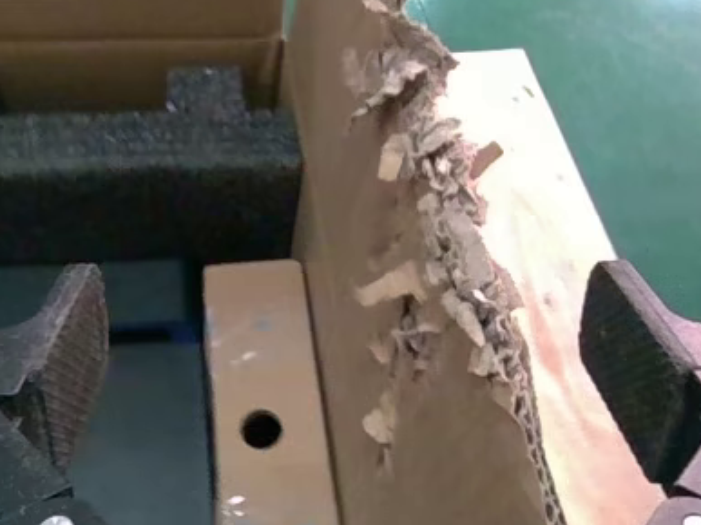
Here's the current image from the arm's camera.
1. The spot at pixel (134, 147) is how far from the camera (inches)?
14.6 in
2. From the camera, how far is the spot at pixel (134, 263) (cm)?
41.5 cm
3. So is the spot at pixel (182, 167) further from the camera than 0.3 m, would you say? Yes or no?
yes
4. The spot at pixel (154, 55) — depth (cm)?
42.2 cm
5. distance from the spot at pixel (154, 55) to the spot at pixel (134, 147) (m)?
0.077 m
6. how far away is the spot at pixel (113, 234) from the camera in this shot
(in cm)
39.6 cm
